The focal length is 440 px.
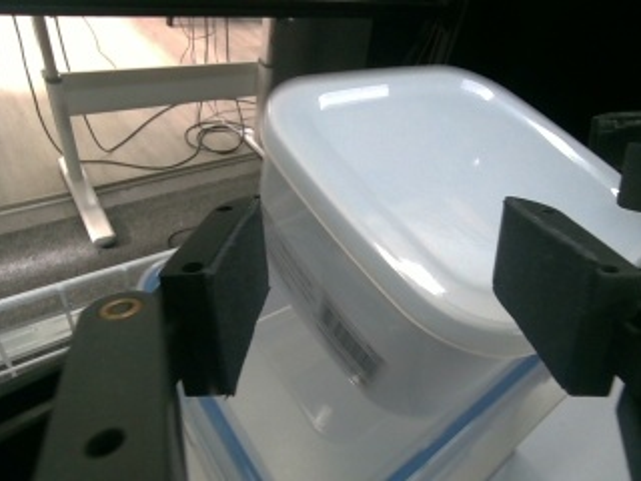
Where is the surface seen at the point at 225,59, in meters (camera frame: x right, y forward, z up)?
(-0.482, 2.261, 0.929)

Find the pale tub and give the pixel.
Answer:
[429, 189]

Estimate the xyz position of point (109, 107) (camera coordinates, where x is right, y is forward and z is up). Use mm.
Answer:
(-711, 1520, 451)

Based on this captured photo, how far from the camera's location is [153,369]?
0.207 feet

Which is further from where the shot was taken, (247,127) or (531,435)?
(247,127)

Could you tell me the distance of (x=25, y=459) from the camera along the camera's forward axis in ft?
0.216

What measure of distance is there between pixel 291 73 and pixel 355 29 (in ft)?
1.228

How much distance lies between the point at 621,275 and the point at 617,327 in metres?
0.010

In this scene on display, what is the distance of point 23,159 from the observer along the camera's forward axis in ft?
5.499

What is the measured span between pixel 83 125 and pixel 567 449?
2077 mm

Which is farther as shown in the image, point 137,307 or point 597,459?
point 597,459

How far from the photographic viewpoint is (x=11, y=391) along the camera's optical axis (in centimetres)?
6.9

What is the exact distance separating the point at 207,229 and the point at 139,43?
100.69 inches

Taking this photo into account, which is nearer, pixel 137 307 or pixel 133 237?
pixel 137 307

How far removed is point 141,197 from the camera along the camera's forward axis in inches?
64.80

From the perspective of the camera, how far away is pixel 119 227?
1.509 meters

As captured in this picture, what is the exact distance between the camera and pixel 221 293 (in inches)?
3.24

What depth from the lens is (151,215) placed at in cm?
158.3
